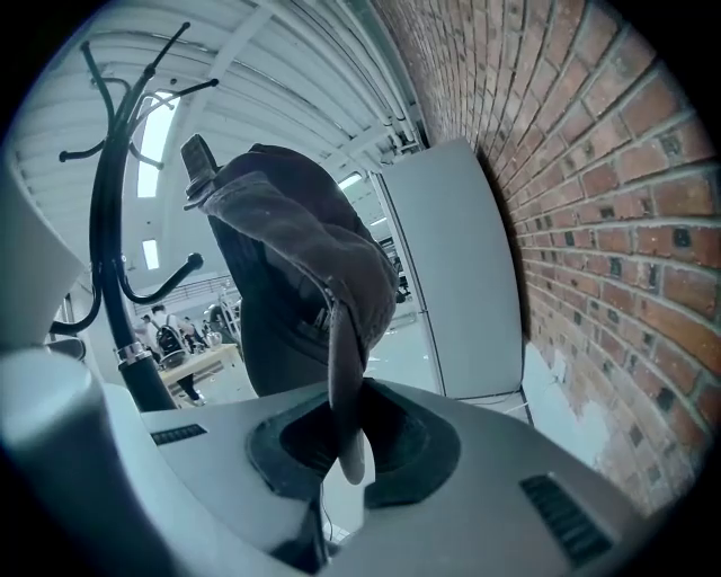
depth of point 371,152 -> 2.46 metres.
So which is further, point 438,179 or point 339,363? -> Point 438,179.
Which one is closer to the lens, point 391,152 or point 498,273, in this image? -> Point 498,273.
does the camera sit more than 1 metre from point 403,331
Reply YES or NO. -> YES.
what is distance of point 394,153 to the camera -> 2.50 metres.
